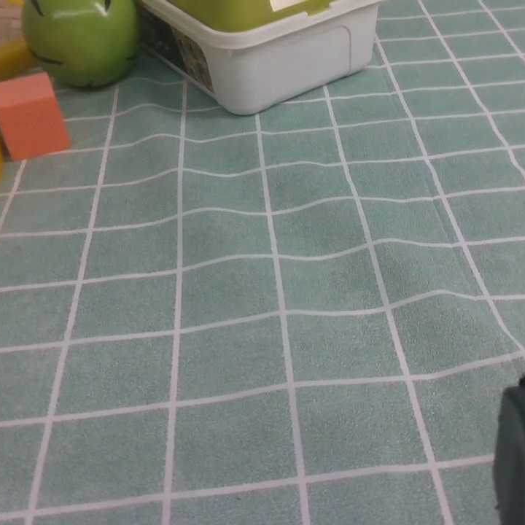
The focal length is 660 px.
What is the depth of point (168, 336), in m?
0.289
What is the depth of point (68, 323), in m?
0.299
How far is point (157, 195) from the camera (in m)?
0.367
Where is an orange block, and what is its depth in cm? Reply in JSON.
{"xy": [28, 114], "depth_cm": 38.6}
